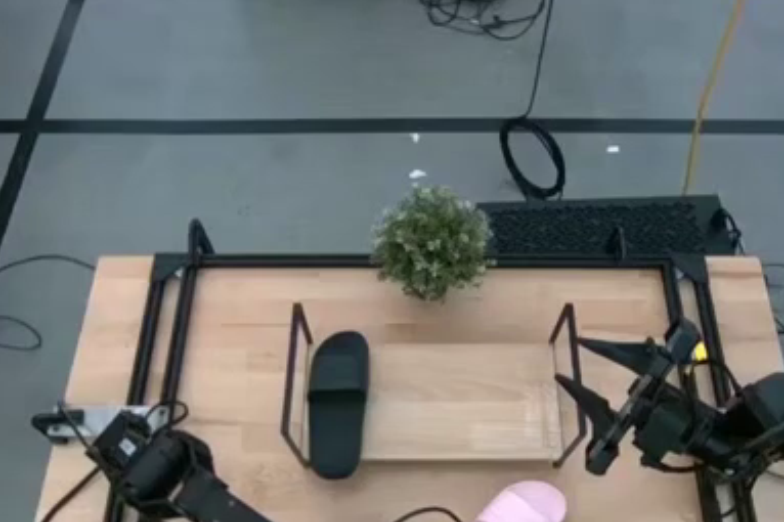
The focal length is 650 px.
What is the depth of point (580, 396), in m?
0.672
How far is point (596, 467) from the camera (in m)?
0.670
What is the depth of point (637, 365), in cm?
64.0
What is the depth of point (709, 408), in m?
0.652
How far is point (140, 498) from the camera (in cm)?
69.0
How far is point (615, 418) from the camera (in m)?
0.673
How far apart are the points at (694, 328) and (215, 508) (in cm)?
49.5
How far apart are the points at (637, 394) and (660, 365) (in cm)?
4.4
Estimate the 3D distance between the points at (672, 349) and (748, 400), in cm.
8.3
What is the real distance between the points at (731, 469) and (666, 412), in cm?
12.0
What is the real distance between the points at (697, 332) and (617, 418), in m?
0.120
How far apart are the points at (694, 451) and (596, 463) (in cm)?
9.6
